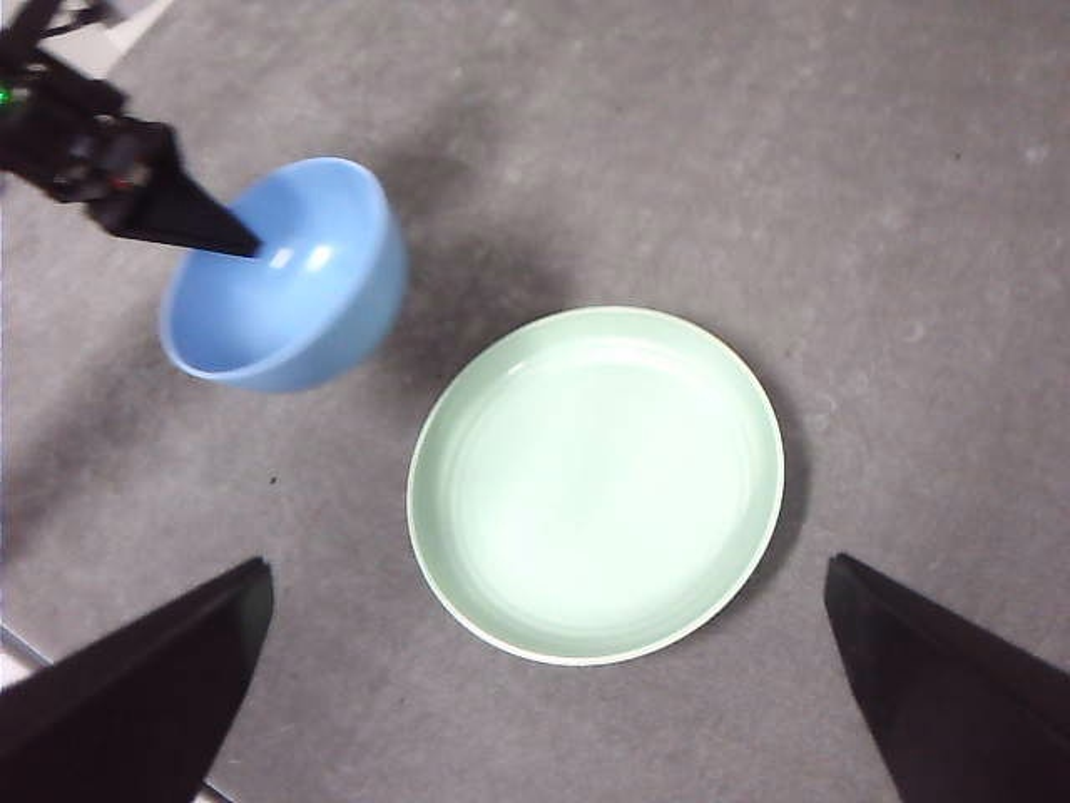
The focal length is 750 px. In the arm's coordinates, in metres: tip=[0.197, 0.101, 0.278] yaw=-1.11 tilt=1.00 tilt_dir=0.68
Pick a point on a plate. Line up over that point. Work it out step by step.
Plate: at (597, 479)
Going straight down, the gripper lands at: (730, 786)
Offset right in the picture: about -0.051 m
Offset up in the picture: about 0.151 m
Picture right, in the arm's axes = (cos(yaw), sin(yaw)) = (cos(-1.11), sin(-1.11)) = (0.445, -0.896)
Picture up, in the arm's axes = (-sin(yaw), cos(yaw)) = (0.896, 0.445)
Move = offset right * picture right + offset up * picture up = -0.051 * (0.445, -0.896) + 0.151 * (0.896, 0.445) = (0.113, 0.113) m
New position = tip + move = (0.197, 0.101) + (0.113, 0.113) = (0.310, 0.214) m
Length of the move = sqrt(0.113^2 + 0.113^2) = 0.160 m
Lined up already (within 0.02 m)? 0.160 >= 0.02, so no
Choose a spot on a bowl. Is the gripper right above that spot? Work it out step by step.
Bowl: at (293, 276)
Going straight down, the gripper lands at: (730, 786)
Offset right in the picture: about -0.204 m
Offset up in the picture: about 0.254 m
Picture right, in the arm's axes = (cos(yaw), sin(yaw)) = (cos(-1.11), sin(-1.11)) = (0.445, -0.896)
Picture up, in the arm's axes = (-sin(yaw), cos(yaw)) = (0.896, 0.445)
Move = offset right * picture right + offset up * picture up = -0.204 * (0.445, -0.896) + 0.254 * (0.896, 0.445) = (0.137, 0.296) m
New position = tip + move = (0.197, 0.101) + (0.137, 0.296) = (0.334, 0.397) m
Length of the move = sqrt(0.137^2 + 0.296^2) = 0.326 m
Lined up (within 0.02 m)? 0.326 >= 0.02, so no
